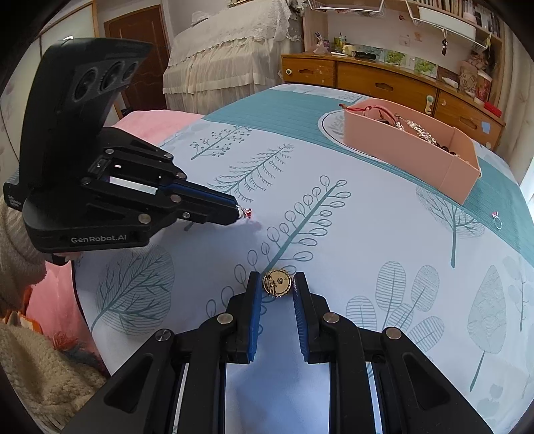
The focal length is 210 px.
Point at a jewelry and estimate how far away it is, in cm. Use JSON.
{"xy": [277, 280], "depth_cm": 11.8}
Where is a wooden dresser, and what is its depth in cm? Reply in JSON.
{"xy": [377, 80], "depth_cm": 63.0}
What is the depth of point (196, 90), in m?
1.272
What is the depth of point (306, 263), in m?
0.125
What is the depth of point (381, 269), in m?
0.116
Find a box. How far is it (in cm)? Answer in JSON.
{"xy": [421, 166], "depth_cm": 15.6}
